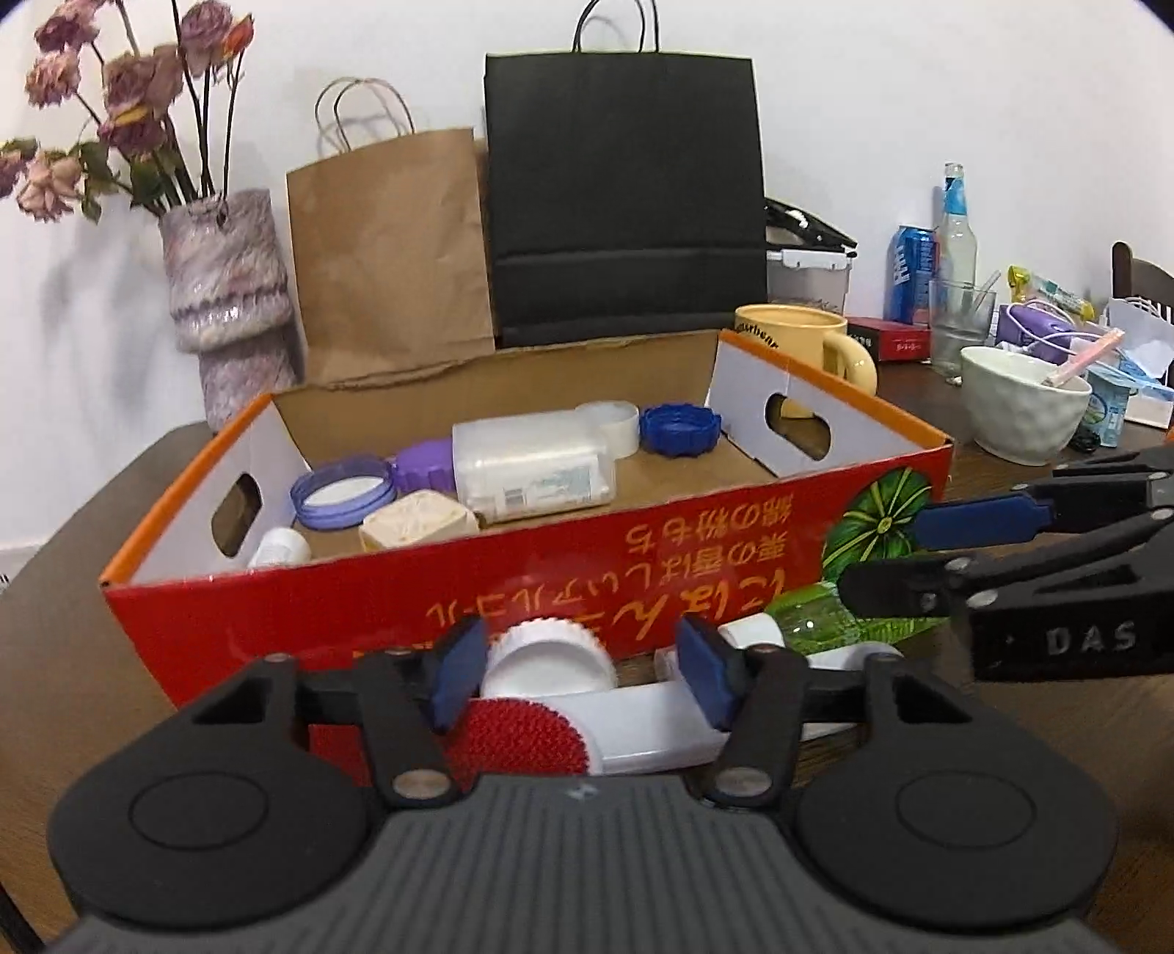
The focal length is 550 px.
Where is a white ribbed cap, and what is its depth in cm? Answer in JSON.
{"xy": [547, 660], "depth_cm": 15.8}
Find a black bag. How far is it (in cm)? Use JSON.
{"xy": [624, 205], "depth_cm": 44.2}
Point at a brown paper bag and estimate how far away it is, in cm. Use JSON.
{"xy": [388, 249], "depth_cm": 46.8}
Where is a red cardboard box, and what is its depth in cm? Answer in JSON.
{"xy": [366, 609], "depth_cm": 15.4}
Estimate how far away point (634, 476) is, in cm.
33.4
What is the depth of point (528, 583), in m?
0.16
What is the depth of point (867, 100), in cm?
49.6
